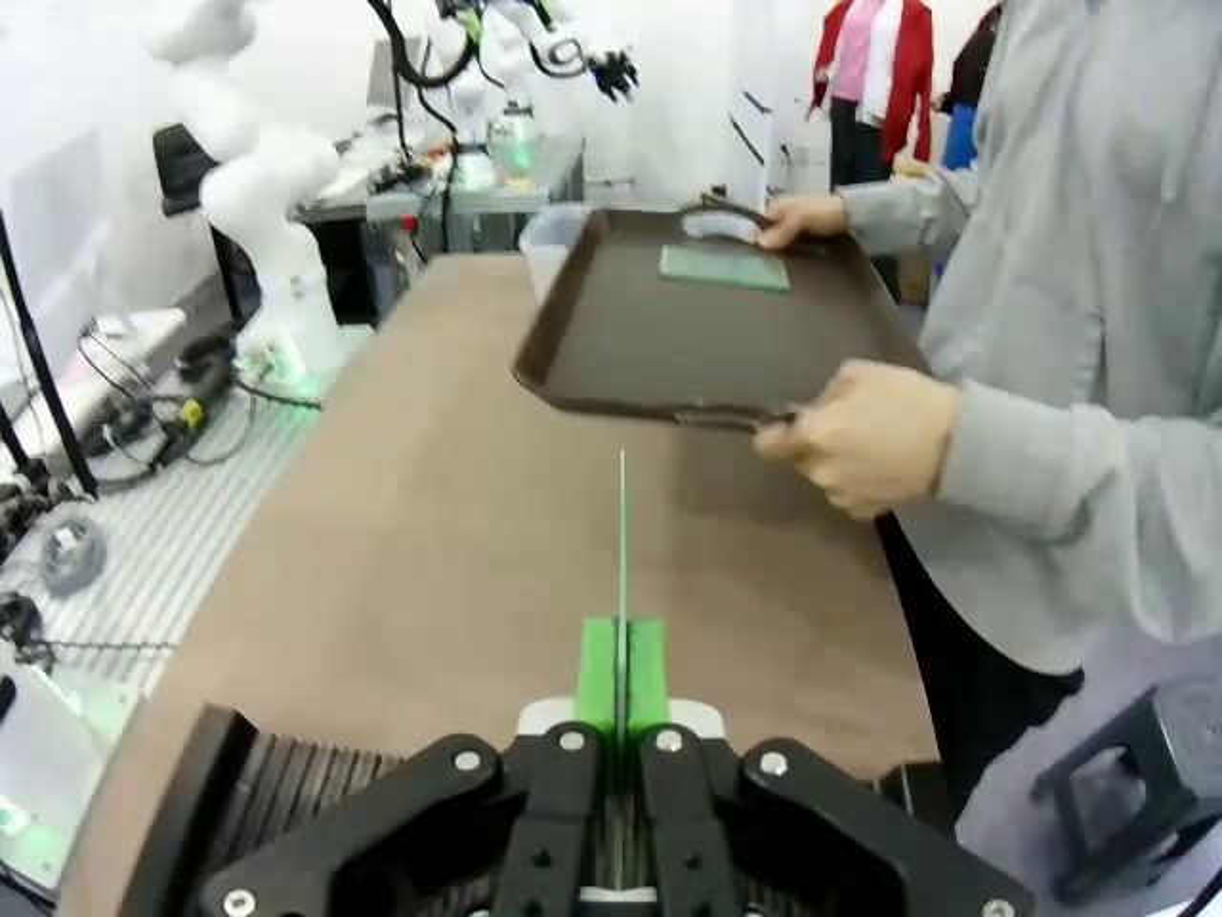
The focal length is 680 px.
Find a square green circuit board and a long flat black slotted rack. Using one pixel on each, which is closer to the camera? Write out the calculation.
Square green circuit board: at (724, 268), depth ≈ 61.7 cm
Long flat black slotted rack: at (289, 784), depth ≈ 37.9 cm
Compare the depths: 37.9 < 61.7
Closer: long flat black slotted rack
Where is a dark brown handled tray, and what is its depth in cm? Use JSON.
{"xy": [688, 365], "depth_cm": 48.3}
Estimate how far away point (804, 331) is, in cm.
53.9
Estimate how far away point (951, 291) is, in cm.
51.9
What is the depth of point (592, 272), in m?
0.600
